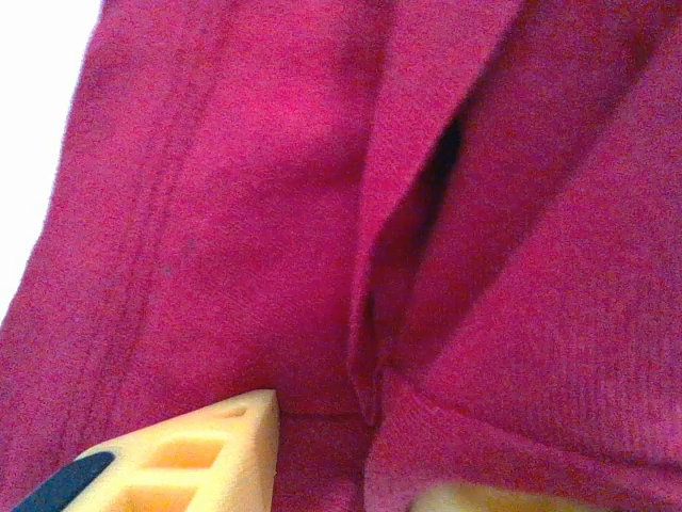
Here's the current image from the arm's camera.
Estimate the true distance between point (117, 202) and point (449, 271). Roughly is fine.
=> 3 in
Which one is closer up, point (71, 496) or point (277, 470)?
=> Point (71, 496)
Point (197, 394) is how far from the camera? Roughly is fine.
=> 3 in
What's the as-the-crow-flies distance from point (277, 470) to point (71, 496)? Roughly is fine.
=> 2 in
Give me the range from the camera to point (376, 285). Roughly is fine.
=> 3 in
Let me know whether point (117, 202) is farther from the camera than 2.2 in. Write 1 for yes and 0 for no.
=> 1
What depth does the camera see point (449, 271) at? Roughly is fine.
=> 3 in
